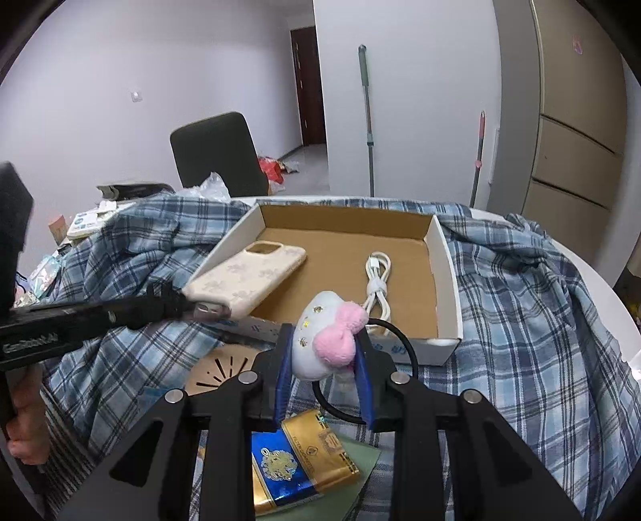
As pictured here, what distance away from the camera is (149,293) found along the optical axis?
139 mm

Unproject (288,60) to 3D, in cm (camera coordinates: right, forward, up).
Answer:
(-47.9, 280.8, 322.6)

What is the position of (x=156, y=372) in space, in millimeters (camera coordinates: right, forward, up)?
(-158, 185, -101)

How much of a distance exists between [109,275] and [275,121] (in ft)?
11.02

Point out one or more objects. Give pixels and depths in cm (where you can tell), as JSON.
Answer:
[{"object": "cardboard box", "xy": [449, 273], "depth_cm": 20.4}, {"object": "plaid cloth", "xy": [521, 305], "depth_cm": 20.0}, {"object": "plush hair tie", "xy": [327, 341]}]

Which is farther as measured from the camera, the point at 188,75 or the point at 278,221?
the point at 188,75

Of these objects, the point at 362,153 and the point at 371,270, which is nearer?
the point at 371,270

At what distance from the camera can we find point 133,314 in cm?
11.9

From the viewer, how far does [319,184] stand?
2.48 meters

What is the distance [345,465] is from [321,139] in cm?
428.1

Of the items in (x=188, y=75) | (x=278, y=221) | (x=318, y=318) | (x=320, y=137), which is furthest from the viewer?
(x=320, y=137)

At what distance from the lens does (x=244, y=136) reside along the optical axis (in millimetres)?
936

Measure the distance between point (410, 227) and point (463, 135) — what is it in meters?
1.11

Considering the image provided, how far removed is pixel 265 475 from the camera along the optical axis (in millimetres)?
101

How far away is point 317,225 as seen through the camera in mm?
331

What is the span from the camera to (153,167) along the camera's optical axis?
1.42 meters

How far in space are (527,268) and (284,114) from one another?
374.6cm

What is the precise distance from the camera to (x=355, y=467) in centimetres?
10.8
